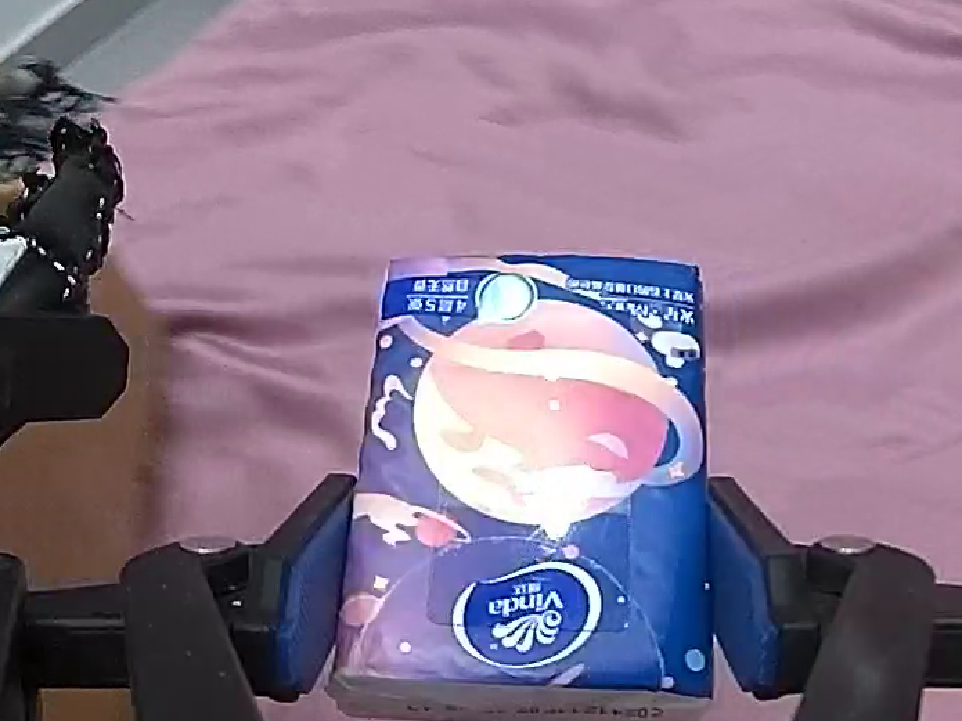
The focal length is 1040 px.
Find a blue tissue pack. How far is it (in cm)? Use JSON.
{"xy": [537, 461], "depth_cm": 13.4}
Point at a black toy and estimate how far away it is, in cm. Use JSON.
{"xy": [60, 240], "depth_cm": 18.0}
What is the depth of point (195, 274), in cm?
39.7
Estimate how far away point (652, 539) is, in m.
0.127
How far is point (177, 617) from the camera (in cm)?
8.1
